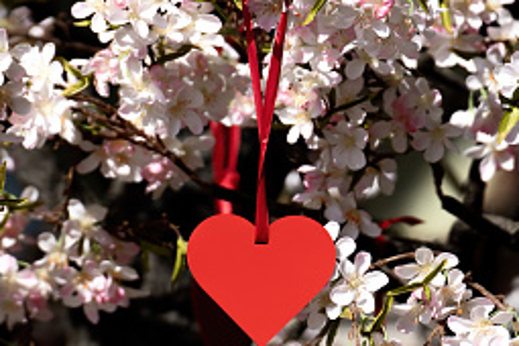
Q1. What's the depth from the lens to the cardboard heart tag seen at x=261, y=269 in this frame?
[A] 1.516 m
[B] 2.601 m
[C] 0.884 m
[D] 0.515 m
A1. C

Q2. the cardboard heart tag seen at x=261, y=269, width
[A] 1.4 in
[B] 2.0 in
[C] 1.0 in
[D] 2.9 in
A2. D

